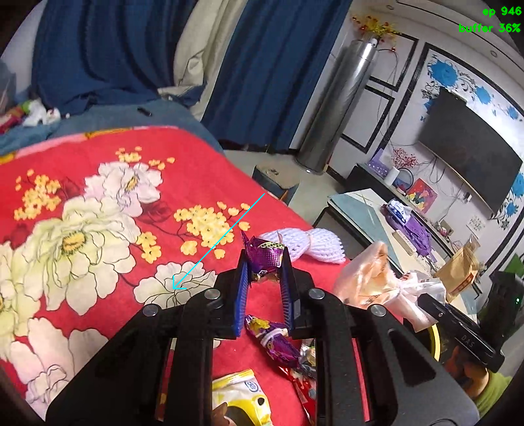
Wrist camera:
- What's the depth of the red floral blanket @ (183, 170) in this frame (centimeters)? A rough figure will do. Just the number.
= 36
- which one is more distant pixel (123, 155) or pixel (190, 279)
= pixel (123, 155)
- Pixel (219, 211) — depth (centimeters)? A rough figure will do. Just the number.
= 31
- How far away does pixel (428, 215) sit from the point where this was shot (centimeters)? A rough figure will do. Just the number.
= 160
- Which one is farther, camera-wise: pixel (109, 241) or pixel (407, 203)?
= pixel (407, 203)
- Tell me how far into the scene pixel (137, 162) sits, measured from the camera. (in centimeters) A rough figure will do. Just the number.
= 33
